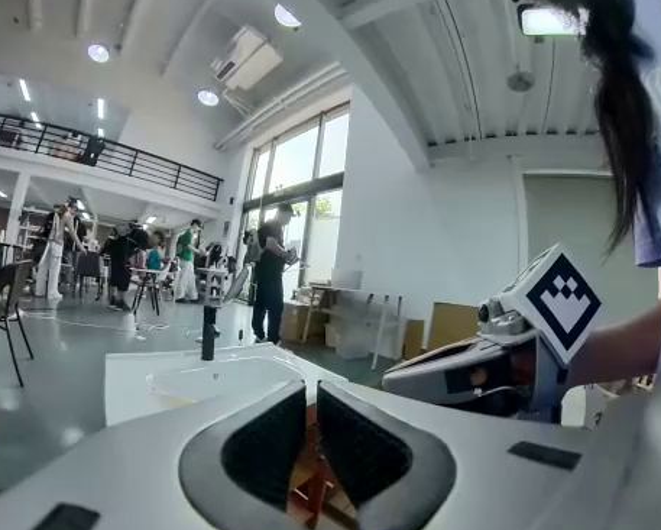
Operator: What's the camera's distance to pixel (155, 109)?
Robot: 418 centimetres
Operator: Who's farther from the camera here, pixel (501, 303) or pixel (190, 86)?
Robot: pixel (190, 86)
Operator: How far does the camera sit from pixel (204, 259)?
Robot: 478 centimetres
